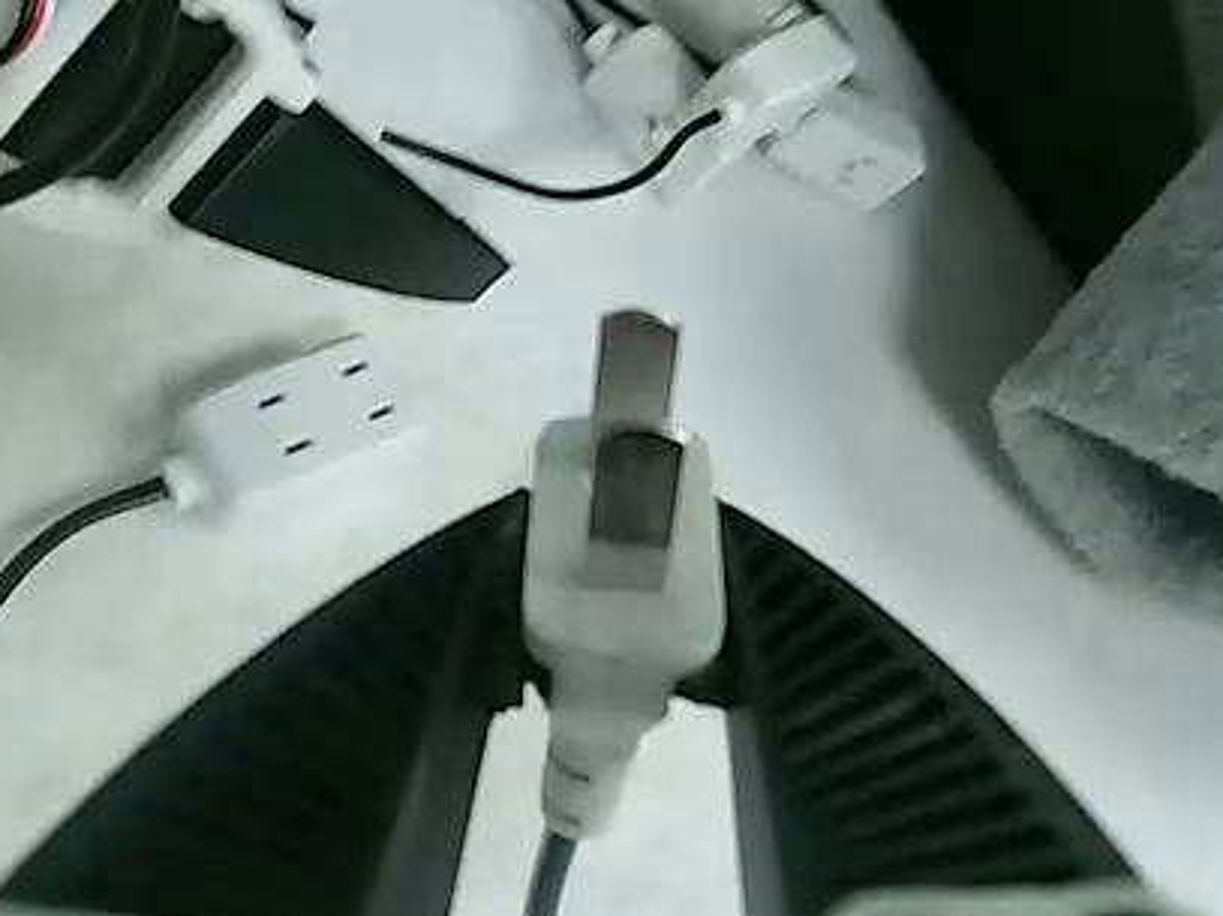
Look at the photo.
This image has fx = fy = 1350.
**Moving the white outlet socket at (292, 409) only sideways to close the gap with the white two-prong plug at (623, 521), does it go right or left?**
right

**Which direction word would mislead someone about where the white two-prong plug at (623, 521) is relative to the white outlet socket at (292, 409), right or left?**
left

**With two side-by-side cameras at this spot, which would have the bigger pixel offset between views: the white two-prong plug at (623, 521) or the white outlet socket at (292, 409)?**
the white two-prong plug

